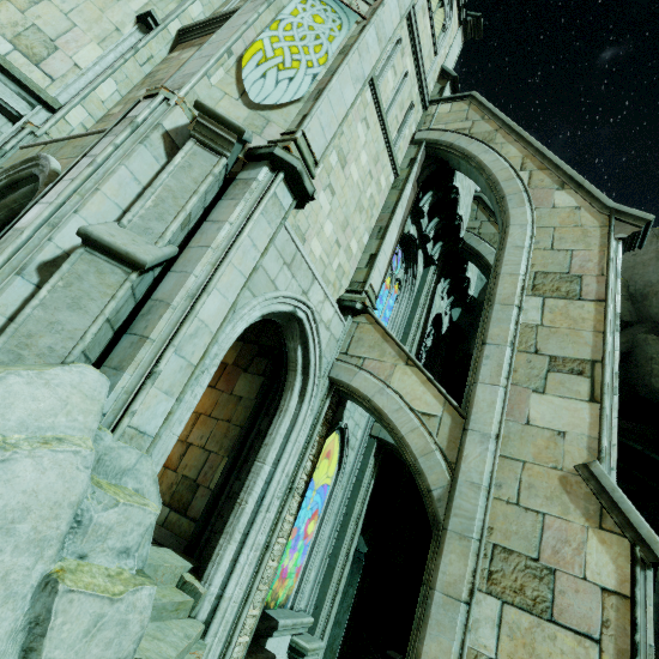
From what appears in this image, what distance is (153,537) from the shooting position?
8.51 metres

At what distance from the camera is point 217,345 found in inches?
217

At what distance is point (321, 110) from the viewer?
22.6 feet

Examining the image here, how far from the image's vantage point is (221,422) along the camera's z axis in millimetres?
9882

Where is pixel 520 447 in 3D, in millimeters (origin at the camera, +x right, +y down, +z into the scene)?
(3205, 1963, 6439)

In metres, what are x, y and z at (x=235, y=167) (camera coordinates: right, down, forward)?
(-1.64, -2.85, 6.63)

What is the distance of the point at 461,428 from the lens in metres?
6.99

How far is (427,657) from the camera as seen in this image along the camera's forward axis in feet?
17.9

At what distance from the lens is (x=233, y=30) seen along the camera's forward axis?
6.94 meters

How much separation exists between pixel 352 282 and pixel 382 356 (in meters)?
2.40

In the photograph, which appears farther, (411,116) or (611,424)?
(411,116)

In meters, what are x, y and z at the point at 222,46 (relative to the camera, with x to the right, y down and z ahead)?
(-1.85, -4.91, 6.47)

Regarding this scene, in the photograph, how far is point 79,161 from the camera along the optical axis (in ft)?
17.7

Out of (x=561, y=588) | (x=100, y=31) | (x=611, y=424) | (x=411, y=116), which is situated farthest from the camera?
(x=411, y=116)

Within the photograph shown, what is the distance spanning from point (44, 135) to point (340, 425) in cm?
948

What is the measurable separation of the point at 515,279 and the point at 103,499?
313 inches

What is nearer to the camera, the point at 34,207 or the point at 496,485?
the point at 34,207

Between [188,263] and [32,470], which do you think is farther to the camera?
[188,263]

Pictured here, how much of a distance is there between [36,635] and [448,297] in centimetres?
1707

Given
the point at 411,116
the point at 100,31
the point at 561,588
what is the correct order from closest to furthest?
the point at 561,588 → the point at 100,31 → the point at 411,116

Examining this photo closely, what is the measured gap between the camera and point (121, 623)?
11.2 ft

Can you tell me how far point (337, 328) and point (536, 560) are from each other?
5.39m

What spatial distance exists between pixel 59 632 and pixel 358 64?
9582mm
